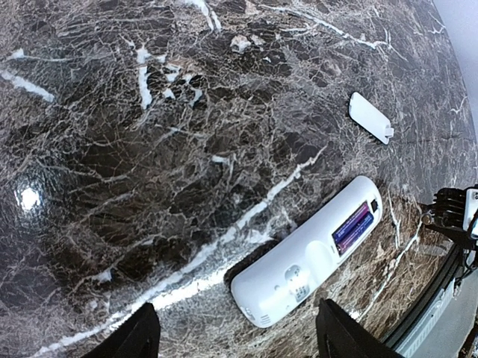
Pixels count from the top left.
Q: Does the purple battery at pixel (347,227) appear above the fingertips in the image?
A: yes
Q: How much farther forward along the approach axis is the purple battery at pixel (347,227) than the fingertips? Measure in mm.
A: 78 mm
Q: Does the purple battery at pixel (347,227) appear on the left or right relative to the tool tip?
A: right
